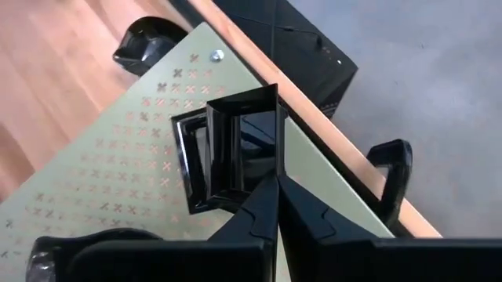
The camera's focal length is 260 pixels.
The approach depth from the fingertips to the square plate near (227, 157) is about 4.3 centimetres.
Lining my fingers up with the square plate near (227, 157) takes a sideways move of 2.8 centimetres left.
